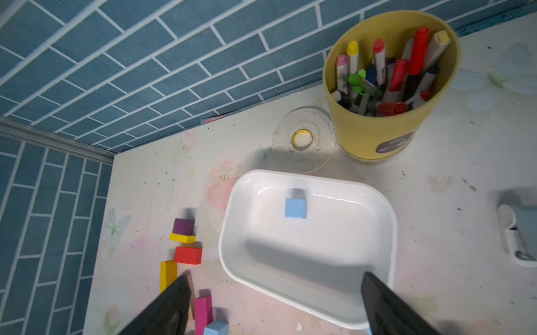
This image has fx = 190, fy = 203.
Sweeping your gaze down the frame from its upper edge, which would you notice first, the tape roll or the small cube seen at <295, 205>?
Options: the small cube | the tape roll
the tape roll
If a loop walks image rows from top to bottom, which of the tape roll or the small cube seen at <295, 205> does it hit first?
Options: the small cube | the tape roll
the tape roll
